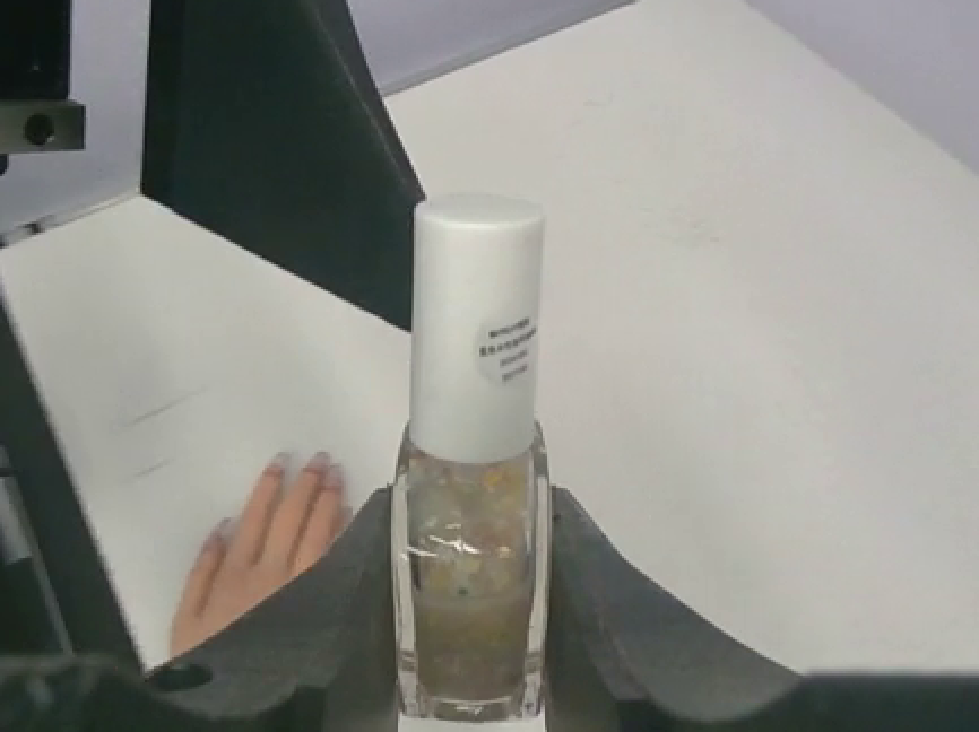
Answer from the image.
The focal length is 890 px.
(1) From this vantage point, how far off is the white cap in millimeters?
Solution: 107
(2) Please estimate the real-world length of the white cap, taking its longest visible dimension. Report lengths in millimeters.
Solution: 34
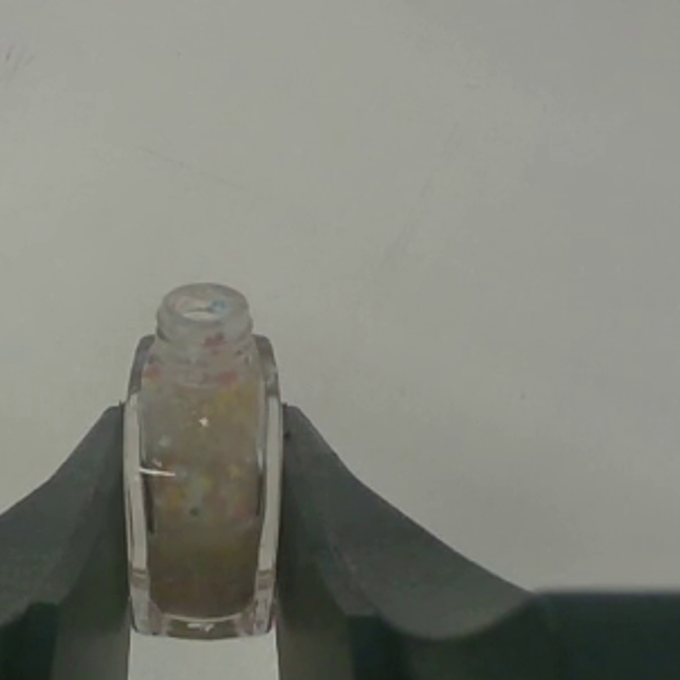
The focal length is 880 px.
(3) From this vantage point, how far off is the glitter polish bottle in millimeters?
Solution: 113
(4) Please estimate the real-world length of the glitter polish bottle, taking its longest visible dimension. Report lengths in millimeters.
Solution: 48
